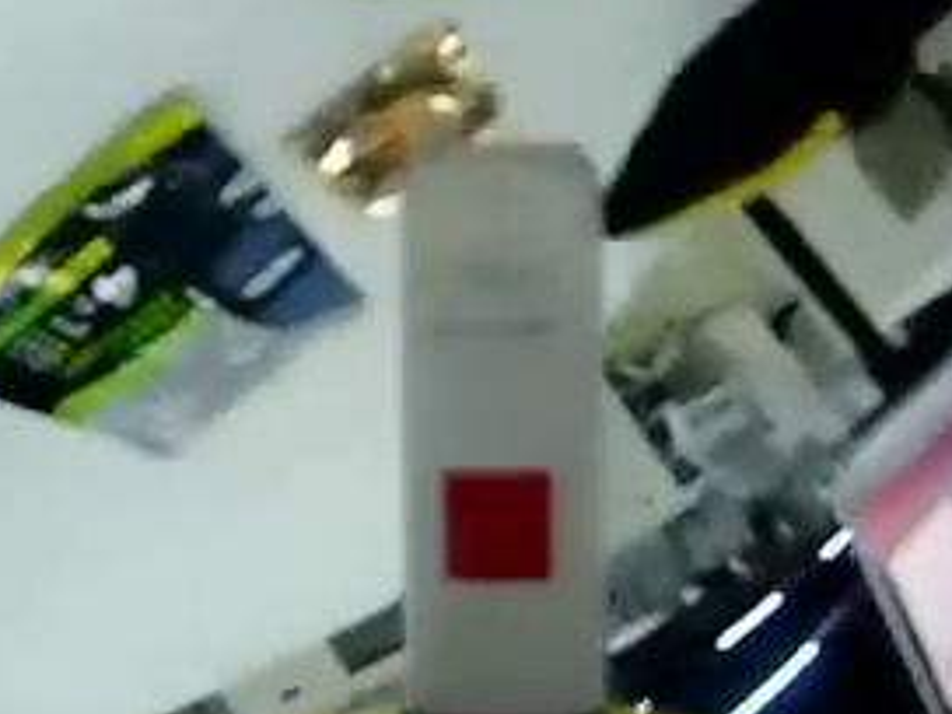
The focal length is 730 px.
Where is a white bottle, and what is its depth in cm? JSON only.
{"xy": [502, 463], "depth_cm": 9.9}
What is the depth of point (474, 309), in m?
0.10
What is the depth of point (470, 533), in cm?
9.8
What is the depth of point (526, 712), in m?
0.10
